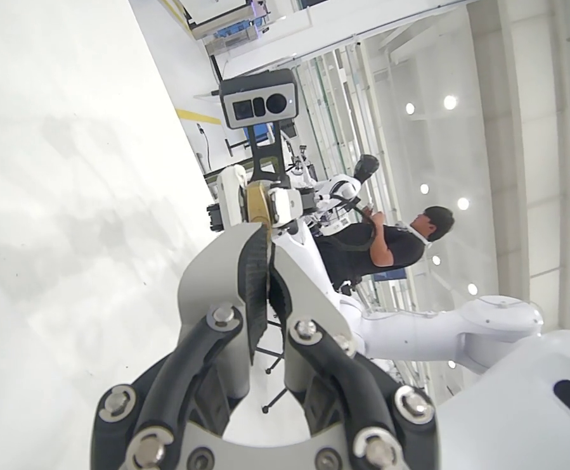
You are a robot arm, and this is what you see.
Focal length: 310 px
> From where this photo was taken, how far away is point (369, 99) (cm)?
Approx. 524.8 centimetres
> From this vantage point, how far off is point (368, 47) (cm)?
Approx. 509.5 centimetres
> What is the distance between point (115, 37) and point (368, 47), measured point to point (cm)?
Approx. 564.3 centimetres
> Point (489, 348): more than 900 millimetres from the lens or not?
No
